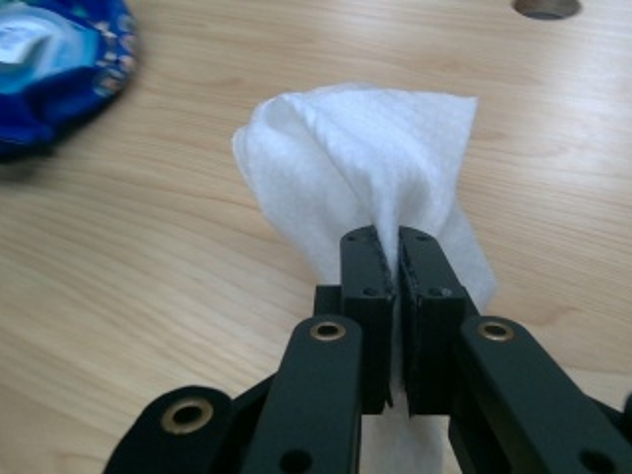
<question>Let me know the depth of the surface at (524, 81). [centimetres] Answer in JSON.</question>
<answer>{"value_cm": 25.6}</answer>
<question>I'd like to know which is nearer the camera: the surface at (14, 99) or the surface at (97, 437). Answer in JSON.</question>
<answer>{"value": "surface at (97, 437)"}</answer>
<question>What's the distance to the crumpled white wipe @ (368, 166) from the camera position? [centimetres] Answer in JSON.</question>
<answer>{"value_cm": 10.2}</answer>
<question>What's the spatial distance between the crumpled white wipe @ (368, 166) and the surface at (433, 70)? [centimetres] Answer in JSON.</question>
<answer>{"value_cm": 20.8}</answer>
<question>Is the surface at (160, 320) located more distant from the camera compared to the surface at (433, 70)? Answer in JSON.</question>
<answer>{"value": false}</answer>
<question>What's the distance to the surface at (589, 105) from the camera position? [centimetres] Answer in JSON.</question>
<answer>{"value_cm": 23.4}</answer>
